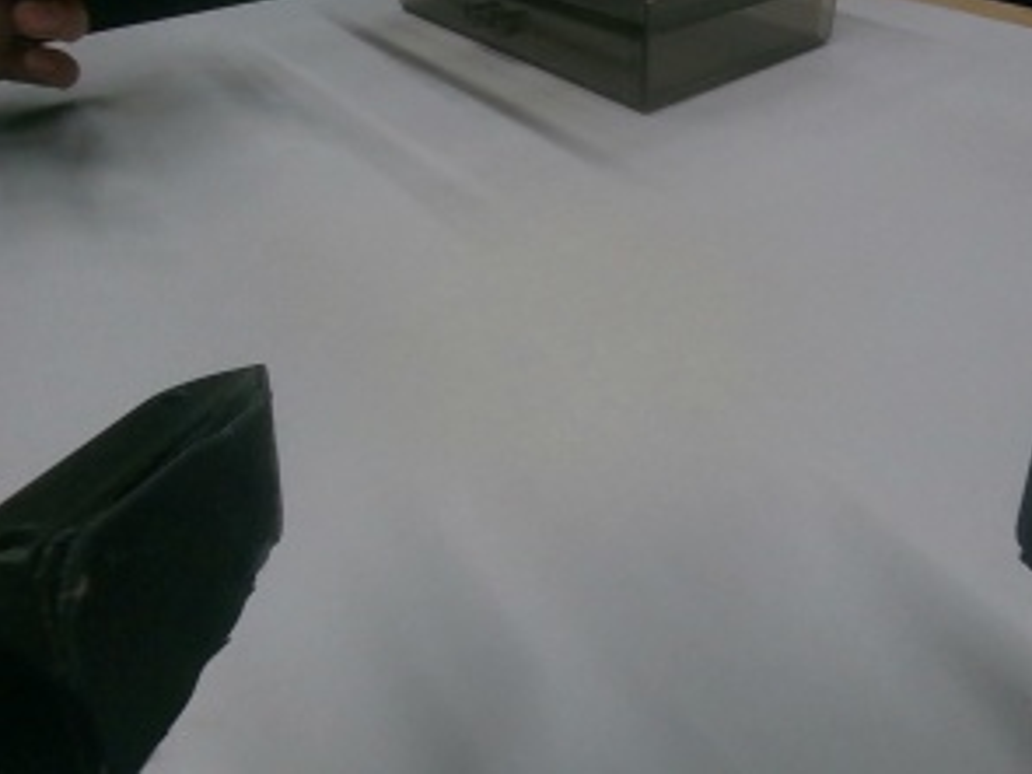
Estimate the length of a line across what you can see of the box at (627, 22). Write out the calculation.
True size ≈ 22.7 cm
Endpoints: (435, 22), (834, 22)
Size in the image = 834 − 435 = 399 px
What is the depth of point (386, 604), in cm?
16.3
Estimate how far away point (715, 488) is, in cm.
18.3
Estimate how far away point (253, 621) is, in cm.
16.1
